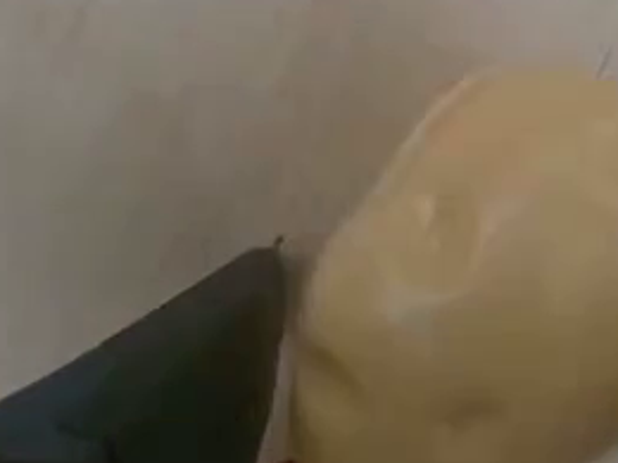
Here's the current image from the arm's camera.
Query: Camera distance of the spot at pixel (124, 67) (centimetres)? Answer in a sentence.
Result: The distance between the lens and the spot at pixel (124, 67) is 10.6 centimetres.
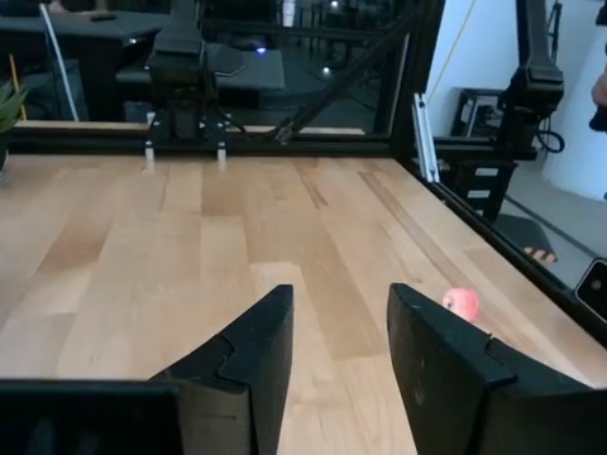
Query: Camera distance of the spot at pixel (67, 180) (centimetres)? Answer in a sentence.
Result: The distance between the lens and the spot at pixel (67, 180) is 53.0 centimetres.
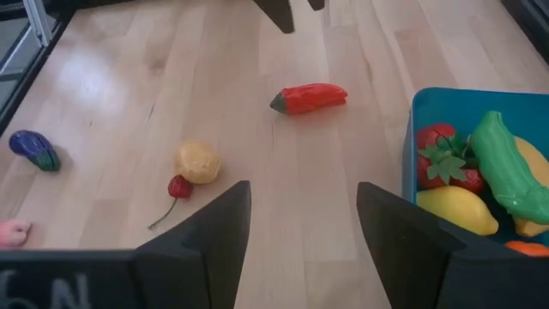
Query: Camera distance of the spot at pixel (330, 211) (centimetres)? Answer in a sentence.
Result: The distance between the lens and the spot at pixel (330, 211) is 26.8 centimetres.
